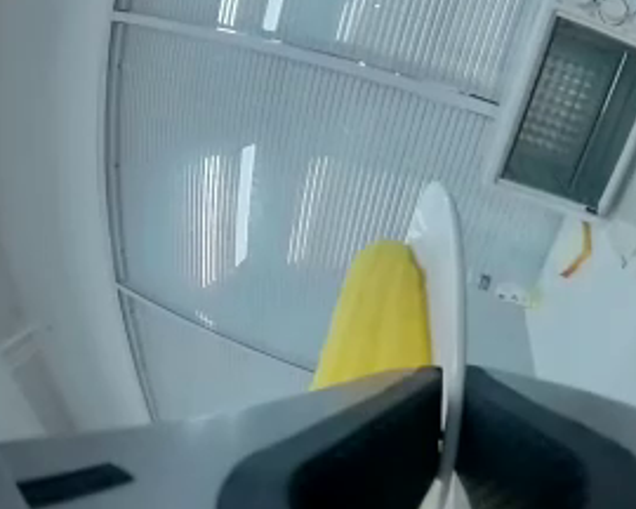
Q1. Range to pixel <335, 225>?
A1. 108.6 cm, roughly.

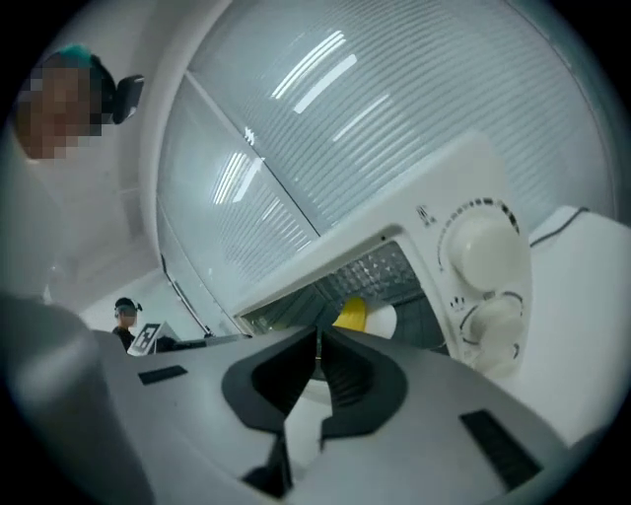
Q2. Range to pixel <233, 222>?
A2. 58.2 cm, roughly.

